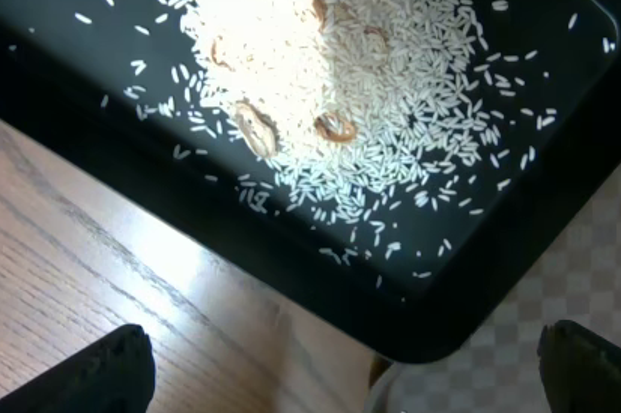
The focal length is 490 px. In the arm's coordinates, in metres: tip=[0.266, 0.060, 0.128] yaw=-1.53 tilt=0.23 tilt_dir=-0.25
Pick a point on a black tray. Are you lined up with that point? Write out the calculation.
Black tray: at (30, 83)
Going straight down, the gripper lands at: (322, 180)
Gap right in the image ≈ -0.125 m
Gap up in the image ≈ 0.044 m
Image right, in the arm's axes = (cos(yaw), sin(yaw)) = (cos(-1.53), sin(-1.53)) = (0.041, -0.999)
Image up, in the arm's axes = (-sin(yaw), cos(yaw)) = (0.999, 0.041)
Move = gap right * image right + gap up * image up = -0.125 * (0.041, -0.999) + 0.044 * (0.999, 0.041) = (0.039, 0.127) m
New position = tip + move = (0.266, 0.060) + (0.039, 0.127) = (0.305, 0.187) m
Length of the move = sqrt(0.039^2 + 0.127^2) = 0.133 m
Lined up (within 0.02 m)? 0.133 >= 0.02, so no
